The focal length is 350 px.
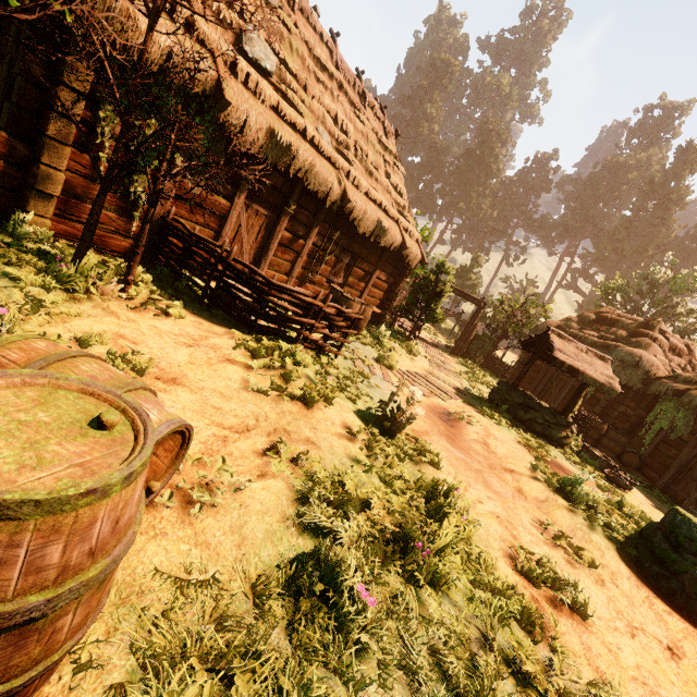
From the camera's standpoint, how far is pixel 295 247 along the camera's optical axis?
9.63 m

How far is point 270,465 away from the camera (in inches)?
124

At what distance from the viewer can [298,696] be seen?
4.92 feet

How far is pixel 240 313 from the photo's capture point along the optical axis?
5.71 meters

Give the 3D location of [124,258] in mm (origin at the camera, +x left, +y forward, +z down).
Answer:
(4342, 6762, -1743)

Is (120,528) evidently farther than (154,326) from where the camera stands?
No

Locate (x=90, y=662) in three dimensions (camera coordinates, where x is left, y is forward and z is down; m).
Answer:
(1.04, 1.41, 1.27)

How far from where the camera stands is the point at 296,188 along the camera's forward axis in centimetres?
860

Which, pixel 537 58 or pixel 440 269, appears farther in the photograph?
pixel 537 58

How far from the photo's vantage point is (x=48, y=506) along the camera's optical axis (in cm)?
91

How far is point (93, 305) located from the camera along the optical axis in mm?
4277

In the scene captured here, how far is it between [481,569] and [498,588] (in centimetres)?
19

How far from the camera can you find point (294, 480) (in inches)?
119

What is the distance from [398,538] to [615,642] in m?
2.62

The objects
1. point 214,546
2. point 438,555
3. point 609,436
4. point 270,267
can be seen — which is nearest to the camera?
point 214,546

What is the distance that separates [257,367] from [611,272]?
2548 inches

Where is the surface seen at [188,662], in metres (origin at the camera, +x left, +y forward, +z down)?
(0.70, 1.52, 1.37)

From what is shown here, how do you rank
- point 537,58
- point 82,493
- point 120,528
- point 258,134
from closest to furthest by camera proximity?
1. point 82,493
2. point 120,528
3. point 258,134
4. point 537,58

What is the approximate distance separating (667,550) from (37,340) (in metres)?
7.34

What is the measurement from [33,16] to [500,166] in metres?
64.5

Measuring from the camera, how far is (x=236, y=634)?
1.77 m

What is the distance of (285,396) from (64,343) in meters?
2.31
